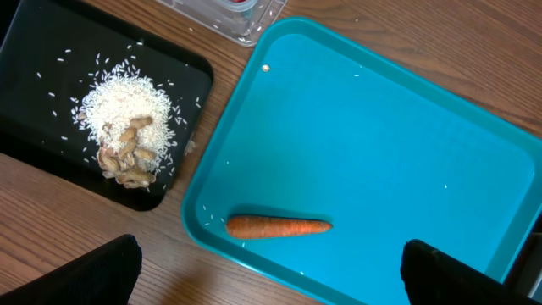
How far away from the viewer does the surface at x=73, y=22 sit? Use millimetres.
approx. 326 millimetres
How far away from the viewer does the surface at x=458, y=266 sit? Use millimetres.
approx. 72 millimetres
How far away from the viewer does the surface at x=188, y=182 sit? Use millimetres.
approx. 344 millimetres
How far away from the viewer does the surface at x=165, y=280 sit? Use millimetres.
approx. 351 millimetres
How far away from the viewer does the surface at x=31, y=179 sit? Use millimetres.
approx. 337 millimetres
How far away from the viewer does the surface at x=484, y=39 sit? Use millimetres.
approx. 348 millimetres
